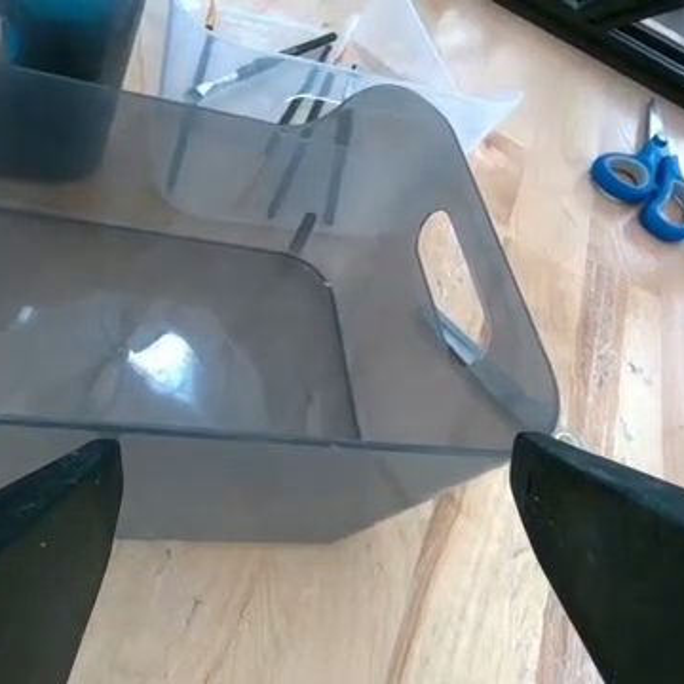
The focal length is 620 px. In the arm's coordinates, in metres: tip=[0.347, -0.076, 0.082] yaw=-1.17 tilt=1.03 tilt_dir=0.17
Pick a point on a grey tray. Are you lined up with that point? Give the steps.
Grey tray: pixel (118, 342)
Spot straight below the gripper: (180, 593)
Offset right in the image ≈ -0.030 m
Offset up in the image ≈ 0.083 m
Image right, in the arm's axes = (cos(yaw), sin(yaw)) = (cos(-1.17), sin(-1.17)) = (0.390, -0.921)
Image up, in the arm's axes = (-sin(yaw), cos(yaw)) = (0.921, 0.390)
Move = offset right * image right + offset up * image up = -0.030 * (0.390, -0.921) + 0.083 * (0.921, 0.390) = (0.065, 0.060) m
Target = tip + move = (0.347, -0.076) + (0.065, 0.060) = (0.412, -0.016) m
Length of the move = sqrt(0.065^2 + 0.060^2) = 0.088 m
Lined up (within 0.02 m)? 0.088 >= 0.02, so no
